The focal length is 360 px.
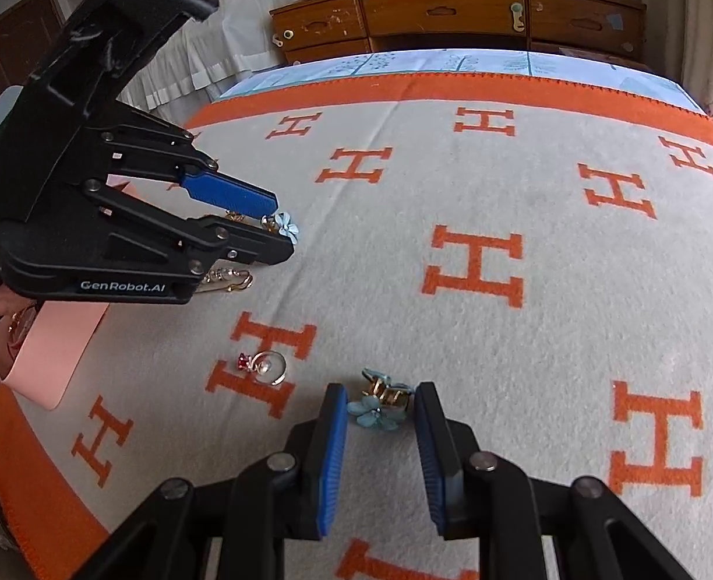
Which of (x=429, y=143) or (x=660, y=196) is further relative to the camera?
(x=429, y=143)

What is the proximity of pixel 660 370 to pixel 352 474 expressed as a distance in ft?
0.43

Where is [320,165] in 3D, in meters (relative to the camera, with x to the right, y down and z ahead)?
(-0.027, -0.090, 0.246)

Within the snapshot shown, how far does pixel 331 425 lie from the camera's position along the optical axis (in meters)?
0.09

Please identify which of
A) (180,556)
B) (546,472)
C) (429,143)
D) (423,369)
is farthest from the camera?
(429,143)

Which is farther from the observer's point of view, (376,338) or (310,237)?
(310,237)

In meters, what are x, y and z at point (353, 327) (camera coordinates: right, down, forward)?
(-0.001, 0.016, 0.155)

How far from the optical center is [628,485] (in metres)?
0.08

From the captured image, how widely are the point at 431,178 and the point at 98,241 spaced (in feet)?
0.59

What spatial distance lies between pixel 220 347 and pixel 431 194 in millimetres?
141

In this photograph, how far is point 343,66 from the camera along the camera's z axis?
412 millimetres

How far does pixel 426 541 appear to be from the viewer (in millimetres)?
95

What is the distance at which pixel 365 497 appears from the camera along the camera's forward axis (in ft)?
0.36

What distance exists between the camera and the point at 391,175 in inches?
8.53

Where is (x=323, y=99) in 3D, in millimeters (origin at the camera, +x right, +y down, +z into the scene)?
(-37, -198, 334)

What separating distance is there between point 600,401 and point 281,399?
12.8 cm

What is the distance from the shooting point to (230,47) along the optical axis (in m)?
1.01

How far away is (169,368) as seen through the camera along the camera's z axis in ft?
0.55

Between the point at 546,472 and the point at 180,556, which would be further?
the point at 546,472

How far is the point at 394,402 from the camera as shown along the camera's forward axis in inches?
4.90

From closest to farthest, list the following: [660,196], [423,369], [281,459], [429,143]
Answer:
1. [281,459]
2. [423,369]
3. [660,196]
4. [429,143]

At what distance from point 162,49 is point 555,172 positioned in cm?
163.1

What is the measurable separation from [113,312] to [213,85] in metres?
1.32
